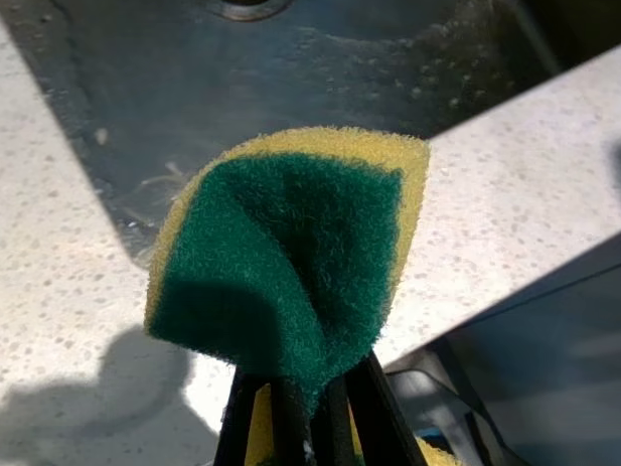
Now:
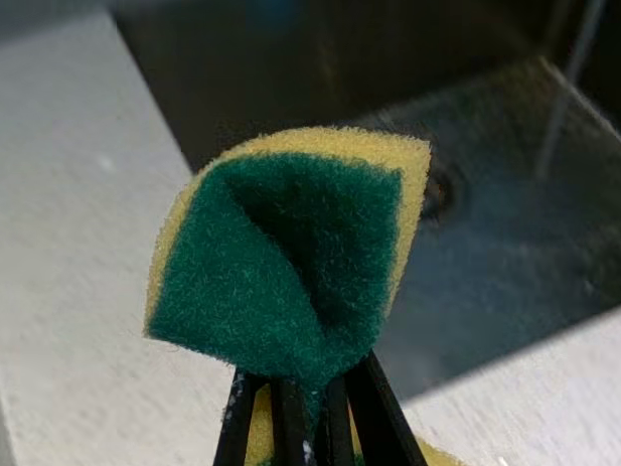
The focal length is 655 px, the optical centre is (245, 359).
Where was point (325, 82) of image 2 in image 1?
out of view
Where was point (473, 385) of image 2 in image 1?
hidden
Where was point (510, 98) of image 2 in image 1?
out of view
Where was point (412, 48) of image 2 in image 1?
out of view
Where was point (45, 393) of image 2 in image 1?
out of view
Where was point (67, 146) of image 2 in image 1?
out of view
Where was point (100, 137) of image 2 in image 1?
out of view
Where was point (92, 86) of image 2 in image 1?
out of view
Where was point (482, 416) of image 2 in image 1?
hidden
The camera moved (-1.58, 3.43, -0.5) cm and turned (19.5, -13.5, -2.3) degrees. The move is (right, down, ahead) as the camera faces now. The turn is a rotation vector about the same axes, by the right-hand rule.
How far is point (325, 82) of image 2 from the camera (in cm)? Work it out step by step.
In image 1: out of view, so can't triangulate
Estimated depth: about 67.0 cm
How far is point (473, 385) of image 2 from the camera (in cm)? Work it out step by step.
In image 1: hidden, so can't triangulate
Estimated depth: about 34.6 cm
